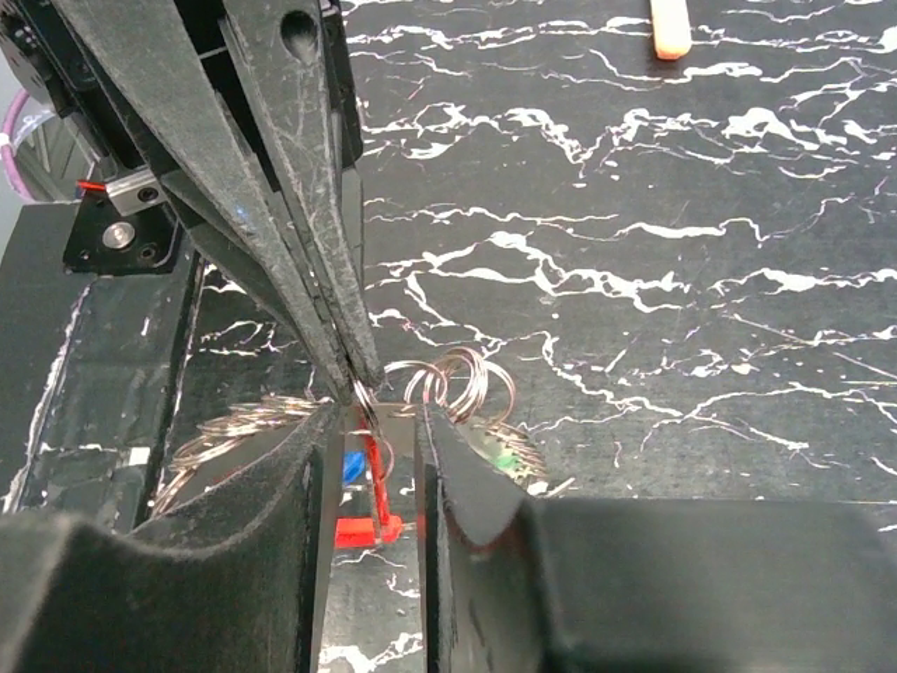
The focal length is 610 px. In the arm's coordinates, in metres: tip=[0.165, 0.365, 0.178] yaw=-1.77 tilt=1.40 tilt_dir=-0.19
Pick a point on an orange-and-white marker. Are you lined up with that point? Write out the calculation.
Orange-and-white marker: at (672, 45)
Going straight down, the gripper lands at: (406, 550)
Error right in the image ≈ 0.193 m
Error up in the image ≈ 0.332 m
Image right, in the arm's axes = (cos(yaw), sin(yaw)) = (cos(-1.77), sin(-1.77)) = (-0.198, -0.980)
Image up, in the arm's axes = (-sin(yaw), cos(yaw)) = (0.980, -0.198)
Move = error right × image right + error up × image up = 0.193 × (-0.198, -0.980) + 0.332 × (0.980, -0.198) = (0.287, -0.255) m
New position = tip + move = (0.165, 0.365) + (0.287, -0.255) = (0.452, 0.110) m
Distance to move = √(0.287² + (-0.255)²) = 0.384 m
Lined up (within 0.02 m)? 0.384 ≥ 0.02, so no
